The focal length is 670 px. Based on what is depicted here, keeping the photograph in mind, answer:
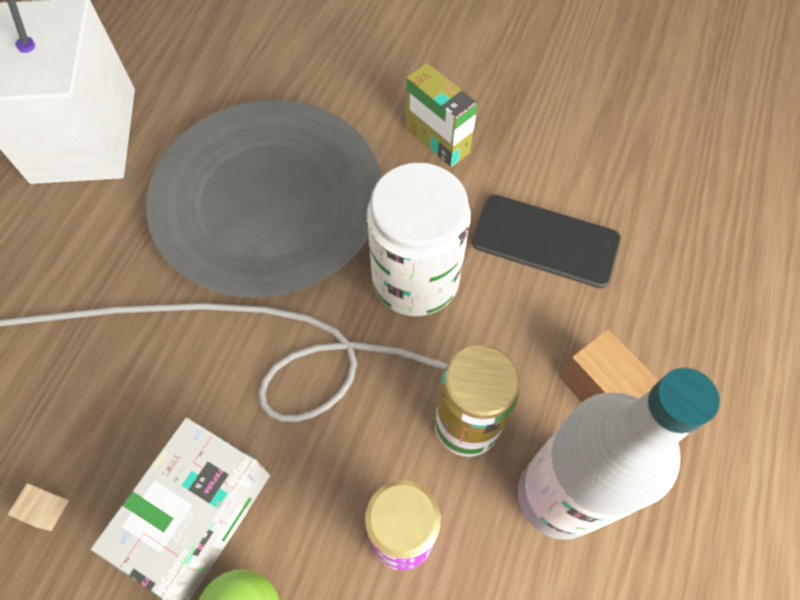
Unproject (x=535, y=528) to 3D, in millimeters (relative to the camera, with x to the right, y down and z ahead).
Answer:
(120, 202, 594)

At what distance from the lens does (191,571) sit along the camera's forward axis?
53.7 centimetres

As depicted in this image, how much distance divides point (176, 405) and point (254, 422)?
0.08m

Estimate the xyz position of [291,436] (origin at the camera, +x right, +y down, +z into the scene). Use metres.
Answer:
(-0.102, 0.128, 0.630)

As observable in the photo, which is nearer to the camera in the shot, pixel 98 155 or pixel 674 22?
pixel 98 155

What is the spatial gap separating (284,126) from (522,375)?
390 mm

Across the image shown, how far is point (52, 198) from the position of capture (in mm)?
744

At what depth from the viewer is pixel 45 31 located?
66.8 centimetres

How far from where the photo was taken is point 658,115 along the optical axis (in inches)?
31.24

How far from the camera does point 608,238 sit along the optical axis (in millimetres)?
712

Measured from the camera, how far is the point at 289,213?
2.398 ft

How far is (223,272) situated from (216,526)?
26.0 centimetres

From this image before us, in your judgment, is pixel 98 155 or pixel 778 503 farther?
pixel 98 155

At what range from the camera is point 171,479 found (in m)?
0.54

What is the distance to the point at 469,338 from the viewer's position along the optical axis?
2.206 feet

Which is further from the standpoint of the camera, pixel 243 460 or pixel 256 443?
pixel 256 443

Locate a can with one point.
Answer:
(402, 523)

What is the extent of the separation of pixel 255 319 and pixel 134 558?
0.818 ft
